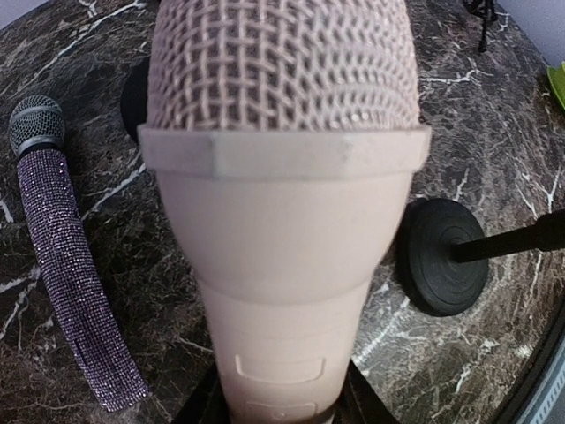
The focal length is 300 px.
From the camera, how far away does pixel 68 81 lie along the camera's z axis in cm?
22.2

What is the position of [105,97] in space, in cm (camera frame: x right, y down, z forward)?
(-15.0, -10.2, 22.6)

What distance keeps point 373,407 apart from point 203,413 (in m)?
0.044

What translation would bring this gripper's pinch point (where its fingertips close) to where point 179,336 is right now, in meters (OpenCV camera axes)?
(-0.070, 0.032, 0.102)

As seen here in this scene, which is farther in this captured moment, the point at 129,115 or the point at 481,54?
the point at 481,54

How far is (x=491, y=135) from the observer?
0.312m

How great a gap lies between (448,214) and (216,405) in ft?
0.833

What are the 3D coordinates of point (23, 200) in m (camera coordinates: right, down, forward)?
(-0.172, -0.009, 0.158)

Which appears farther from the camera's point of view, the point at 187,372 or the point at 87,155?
the point at 87,155

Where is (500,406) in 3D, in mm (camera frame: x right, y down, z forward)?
(252, 217, 225)

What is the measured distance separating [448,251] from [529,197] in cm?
20.3

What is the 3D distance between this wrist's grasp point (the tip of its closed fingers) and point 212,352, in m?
0.122

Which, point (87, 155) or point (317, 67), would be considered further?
point (87, 155)

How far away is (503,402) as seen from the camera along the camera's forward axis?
22.7 centimetres

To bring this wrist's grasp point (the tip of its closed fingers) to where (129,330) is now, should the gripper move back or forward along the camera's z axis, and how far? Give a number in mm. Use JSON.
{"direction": "forward", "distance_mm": 96}

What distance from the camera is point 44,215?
0.160 m

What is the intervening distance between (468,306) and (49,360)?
354 millimetres

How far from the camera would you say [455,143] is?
11.43 inches

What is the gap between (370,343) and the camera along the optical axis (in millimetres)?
219

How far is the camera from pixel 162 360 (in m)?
0.188

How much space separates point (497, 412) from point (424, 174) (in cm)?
28.3

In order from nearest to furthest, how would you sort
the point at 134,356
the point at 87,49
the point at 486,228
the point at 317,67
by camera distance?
the point at 317,67, the point at 134,356, the point at 87,49, the point at 486,228

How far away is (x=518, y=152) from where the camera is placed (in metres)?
0.320

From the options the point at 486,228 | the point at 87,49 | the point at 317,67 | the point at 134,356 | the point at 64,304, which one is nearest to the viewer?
the point at 317,67

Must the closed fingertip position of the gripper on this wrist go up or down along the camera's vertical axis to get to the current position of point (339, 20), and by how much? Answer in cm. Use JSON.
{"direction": "up", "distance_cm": 8.5}

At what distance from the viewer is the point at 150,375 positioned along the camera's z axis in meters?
0.183
